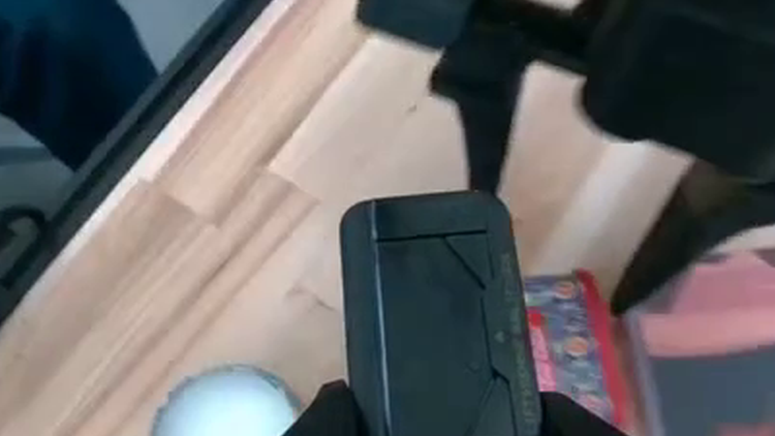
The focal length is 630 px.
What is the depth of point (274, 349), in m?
0.28
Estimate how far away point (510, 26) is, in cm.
18.4
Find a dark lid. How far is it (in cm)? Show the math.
Location: (440, 345)
Opposite edges: (348, 366), (527, 348)
Size in the image = √((527 - 348)² + (366 - 348)²) = 180 px
True size ≈ 3.0 cm
Distance = focal length · true size / size in the image = 630 · 3.0 / 180 = 10.5 cm
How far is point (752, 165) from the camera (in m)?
0.14
